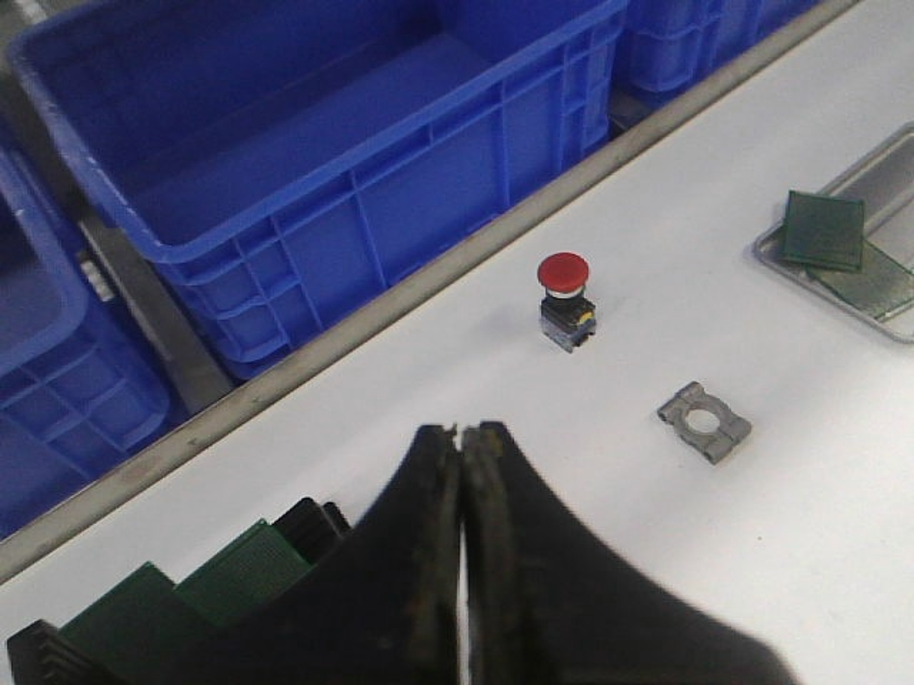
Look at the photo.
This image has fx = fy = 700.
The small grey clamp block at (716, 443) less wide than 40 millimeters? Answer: No.
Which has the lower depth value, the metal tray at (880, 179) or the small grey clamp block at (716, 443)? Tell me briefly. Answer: It looks like the small grey clamp block is nearer.
